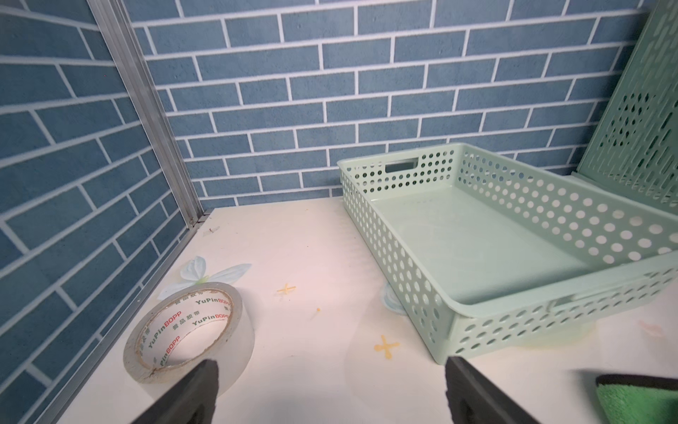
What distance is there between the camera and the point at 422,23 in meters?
0.376

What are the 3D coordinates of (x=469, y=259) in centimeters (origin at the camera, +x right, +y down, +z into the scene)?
(17.2, 4.6, 30.1)

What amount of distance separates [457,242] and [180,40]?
1.708ft

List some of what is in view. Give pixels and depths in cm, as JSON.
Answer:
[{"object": "mint perforated tray", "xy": [403, 257], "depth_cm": 21.8}, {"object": "tape roll", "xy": [184, 330], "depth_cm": 25.5}]

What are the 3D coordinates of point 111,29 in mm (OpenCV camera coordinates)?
(-334, -270, 357)

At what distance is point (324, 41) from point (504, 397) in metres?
0.458

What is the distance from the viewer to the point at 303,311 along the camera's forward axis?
26.3 cm

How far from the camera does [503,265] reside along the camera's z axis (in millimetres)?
290

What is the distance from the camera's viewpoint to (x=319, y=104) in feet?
1.400

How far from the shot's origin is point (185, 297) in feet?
0.816

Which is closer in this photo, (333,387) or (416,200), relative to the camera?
(333,387)

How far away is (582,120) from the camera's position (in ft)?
1.557

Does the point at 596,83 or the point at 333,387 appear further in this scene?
the point at 596,83

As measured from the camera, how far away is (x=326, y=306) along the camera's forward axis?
267 mm

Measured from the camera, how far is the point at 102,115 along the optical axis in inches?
13.63

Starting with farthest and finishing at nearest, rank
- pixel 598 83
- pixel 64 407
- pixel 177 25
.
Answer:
1. pixel 598 83
2. pixel 177 25
3. pixel 64 407

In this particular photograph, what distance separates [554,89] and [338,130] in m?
0.415

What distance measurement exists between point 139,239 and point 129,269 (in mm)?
50
